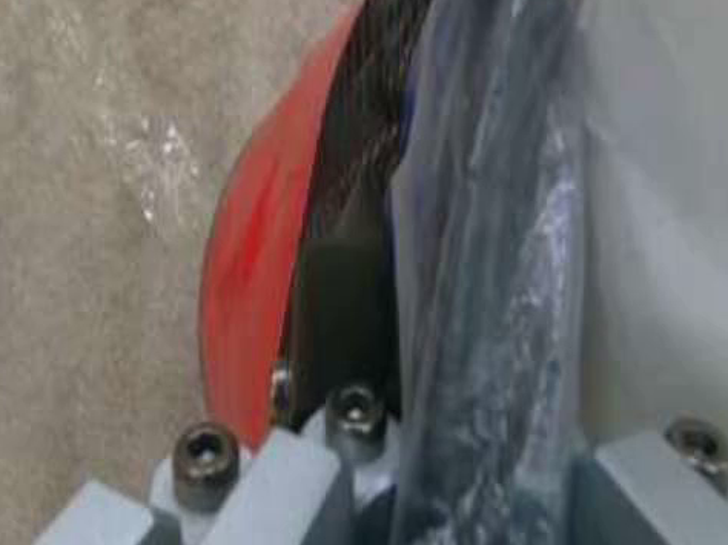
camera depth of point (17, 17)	43 centimetres
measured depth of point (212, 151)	46 centimetres
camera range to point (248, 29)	49 centimetres
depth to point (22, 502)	37 centimetres
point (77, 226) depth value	41 centimetres
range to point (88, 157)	42 centimetres
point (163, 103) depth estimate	45 centimetres
